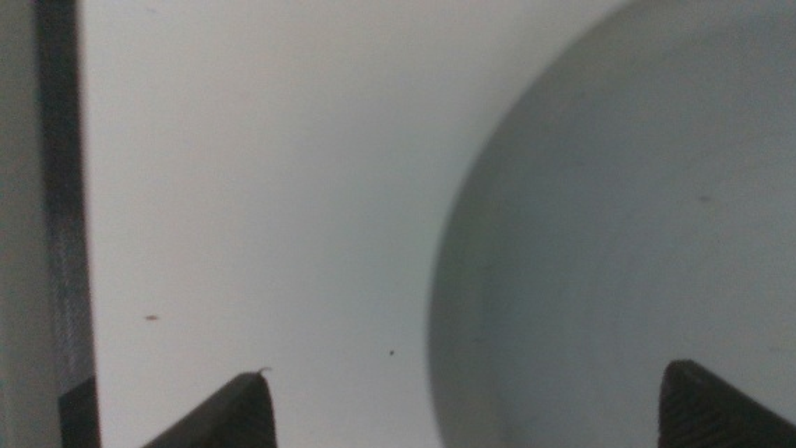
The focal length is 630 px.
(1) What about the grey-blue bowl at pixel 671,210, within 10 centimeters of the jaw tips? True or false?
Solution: True.
